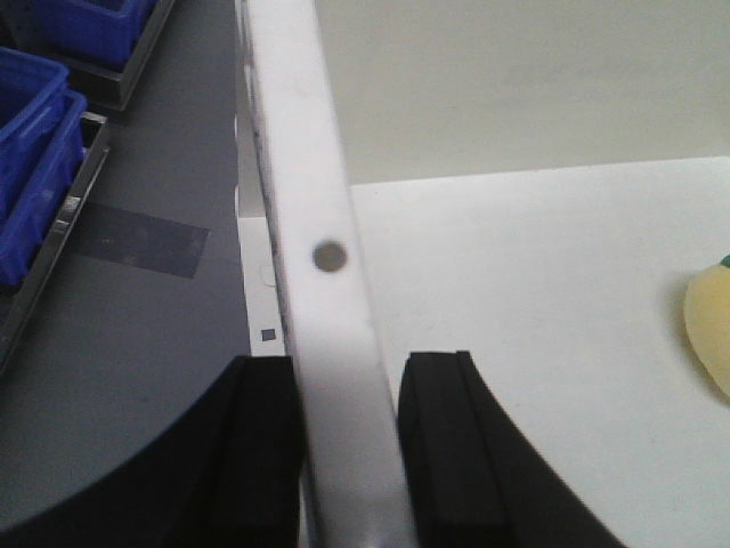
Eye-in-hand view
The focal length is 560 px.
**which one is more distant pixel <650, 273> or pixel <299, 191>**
pixel <650, 273>

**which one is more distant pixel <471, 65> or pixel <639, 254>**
pixel <639, 254>

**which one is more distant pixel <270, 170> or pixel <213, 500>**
pixel <270, 170>

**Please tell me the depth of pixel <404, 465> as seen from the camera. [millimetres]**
90

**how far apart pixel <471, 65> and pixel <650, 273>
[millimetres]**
231

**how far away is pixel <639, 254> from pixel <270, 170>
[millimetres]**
391

